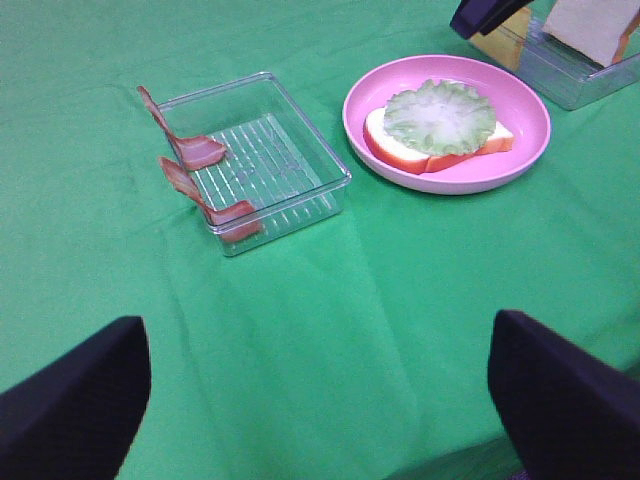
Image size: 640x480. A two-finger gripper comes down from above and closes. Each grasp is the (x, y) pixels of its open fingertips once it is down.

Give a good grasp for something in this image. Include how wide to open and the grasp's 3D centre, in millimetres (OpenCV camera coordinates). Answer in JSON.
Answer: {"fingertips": [[141, 129], [172, 118]], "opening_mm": 30, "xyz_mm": [-151, -89, 466]}

